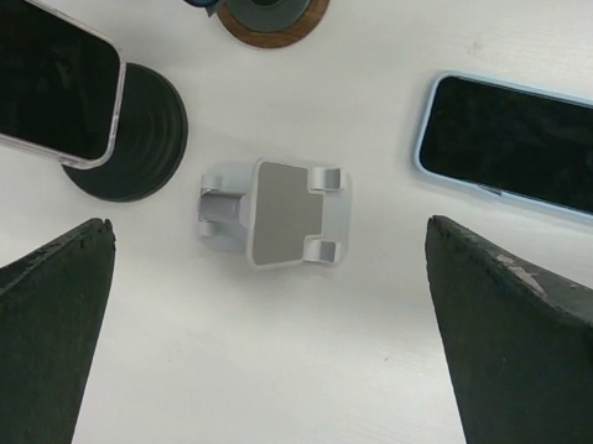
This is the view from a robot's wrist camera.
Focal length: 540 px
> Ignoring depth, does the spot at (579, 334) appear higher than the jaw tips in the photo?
no
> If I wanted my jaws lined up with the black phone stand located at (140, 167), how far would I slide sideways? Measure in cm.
left 10 cm
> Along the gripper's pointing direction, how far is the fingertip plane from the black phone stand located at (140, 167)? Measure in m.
0.18 m
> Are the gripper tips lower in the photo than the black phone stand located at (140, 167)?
yes
